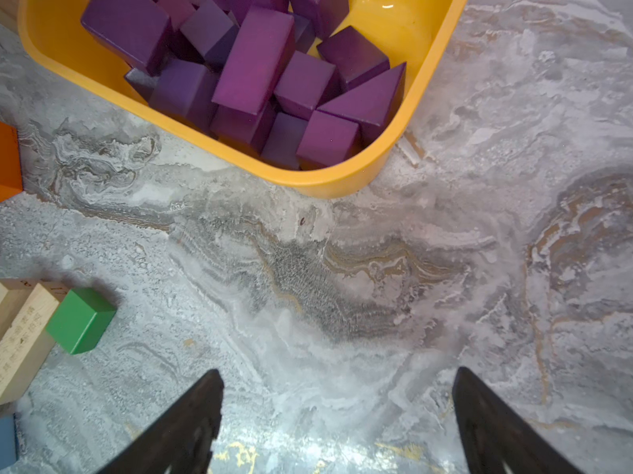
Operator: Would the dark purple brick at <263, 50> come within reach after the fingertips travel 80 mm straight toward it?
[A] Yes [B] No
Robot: B
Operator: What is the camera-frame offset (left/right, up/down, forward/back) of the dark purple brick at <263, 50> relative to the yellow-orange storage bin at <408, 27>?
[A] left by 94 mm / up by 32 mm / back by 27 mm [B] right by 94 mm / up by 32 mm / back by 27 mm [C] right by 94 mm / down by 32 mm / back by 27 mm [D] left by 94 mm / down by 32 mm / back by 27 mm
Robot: D
